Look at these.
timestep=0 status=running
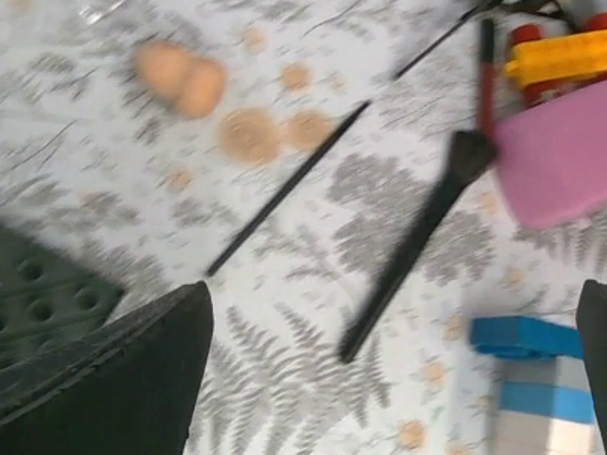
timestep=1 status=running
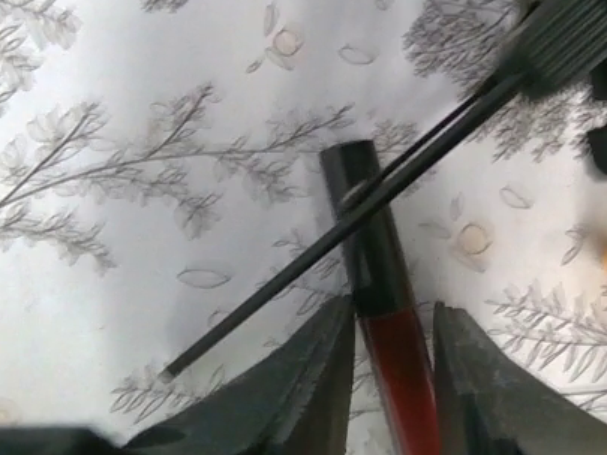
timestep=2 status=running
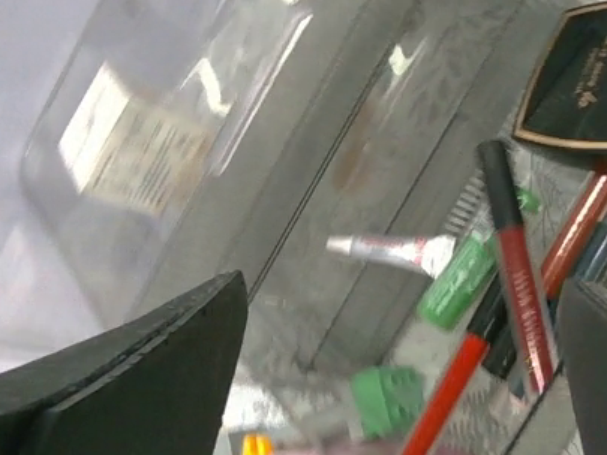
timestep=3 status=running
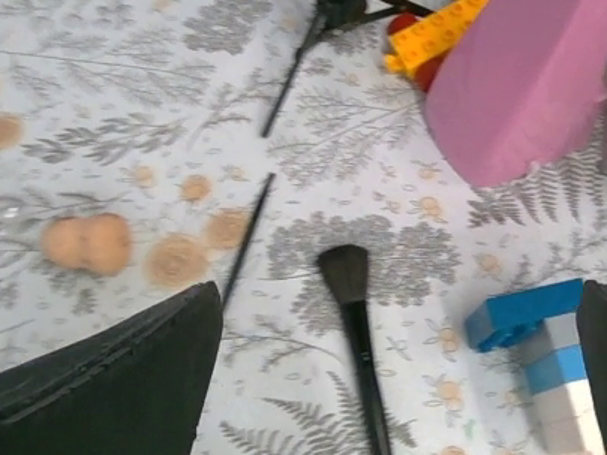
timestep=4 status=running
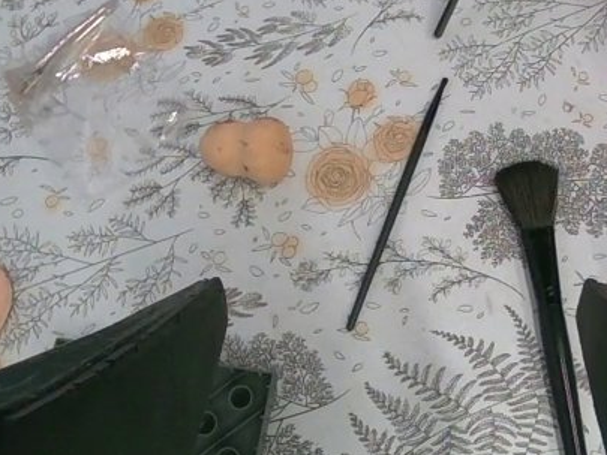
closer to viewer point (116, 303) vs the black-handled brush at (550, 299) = black-handled brush at (550, 299)
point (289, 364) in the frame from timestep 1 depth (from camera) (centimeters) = 9.4
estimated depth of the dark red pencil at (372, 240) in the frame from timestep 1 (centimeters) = 14.3
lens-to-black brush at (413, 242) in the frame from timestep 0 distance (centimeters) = 43.2
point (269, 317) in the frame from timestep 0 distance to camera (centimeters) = 41.0
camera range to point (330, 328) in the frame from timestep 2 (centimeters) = 33.4
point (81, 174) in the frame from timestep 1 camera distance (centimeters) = 15.5
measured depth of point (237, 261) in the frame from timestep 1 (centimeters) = 15.5
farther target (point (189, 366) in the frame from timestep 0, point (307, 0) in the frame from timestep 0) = point (307, 0) in the frame from timestep 0
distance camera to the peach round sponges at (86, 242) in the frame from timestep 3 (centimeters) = 41.6
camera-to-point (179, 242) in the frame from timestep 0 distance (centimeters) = 40.5
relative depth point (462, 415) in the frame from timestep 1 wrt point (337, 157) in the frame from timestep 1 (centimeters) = -6.4
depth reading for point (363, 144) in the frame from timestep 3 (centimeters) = 47.7
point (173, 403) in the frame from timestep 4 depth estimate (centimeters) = 12.5
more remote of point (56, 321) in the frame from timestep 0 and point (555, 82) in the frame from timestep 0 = point (555, 82) in the frame from timestep 0
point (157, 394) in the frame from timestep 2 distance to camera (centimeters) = 10.8
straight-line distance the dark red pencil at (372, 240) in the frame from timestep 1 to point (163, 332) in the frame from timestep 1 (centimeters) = 5.4
